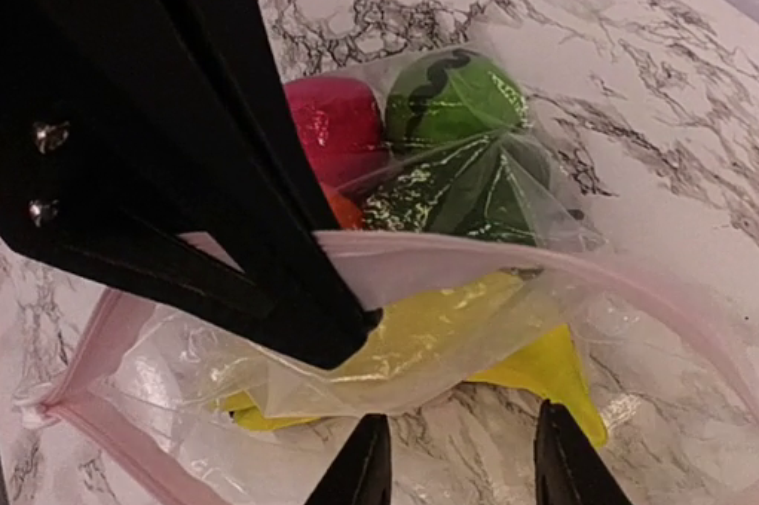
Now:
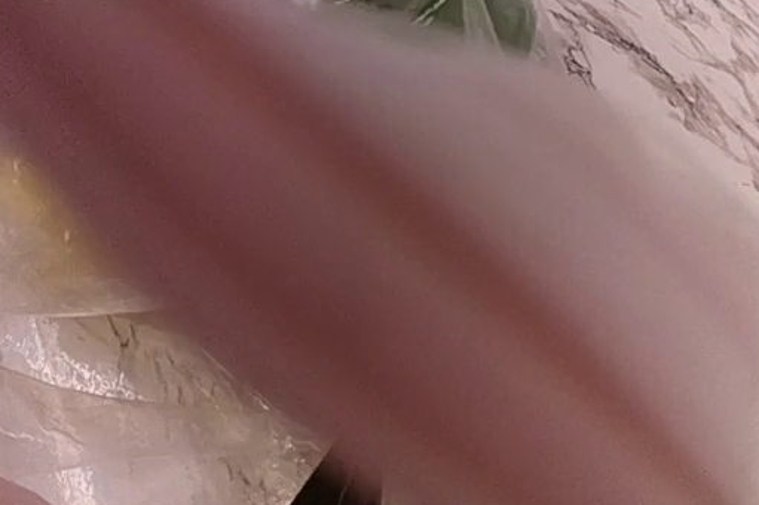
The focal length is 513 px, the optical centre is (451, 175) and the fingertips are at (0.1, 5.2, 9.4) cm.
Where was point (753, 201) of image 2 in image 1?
[732, 238]
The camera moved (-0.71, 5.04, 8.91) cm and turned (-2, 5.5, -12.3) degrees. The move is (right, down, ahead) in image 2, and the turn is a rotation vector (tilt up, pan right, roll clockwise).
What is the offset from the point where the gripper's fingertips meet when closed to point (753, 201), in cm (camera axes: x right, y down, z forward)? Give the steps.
Match in image 1: (732, 238)
Lens distortion: large, but it has little effect on this depth
With the camera's turn undone = (732, 238) rotated by (2, -5.5, 12.3) degrees = (653, 268)
Parallax in x = 653 − 753 = -100 px
Pixels from centre = 653 − 451 = 202 px
Depth = (focal length × move right − pixels from centre × move ahead) / parallax = (513 × (-0.71) − 202 × 8.91) / (-100) = (-364.23 − 1799.82) / (-100) = -2164.05 / (-100) = 21.6 cm
Right of the camera ≈ 14.5 cm
Down from the camera ≈ 1.2 cm
From the fingertips = (right, down, depth) − fingertips = (14.5, 1.2, 21.6) − (0.1, 5.2, 9.4) = (14.4, -4.0, 12.2) cm
If I closed now, would that point be between the fingertips? no
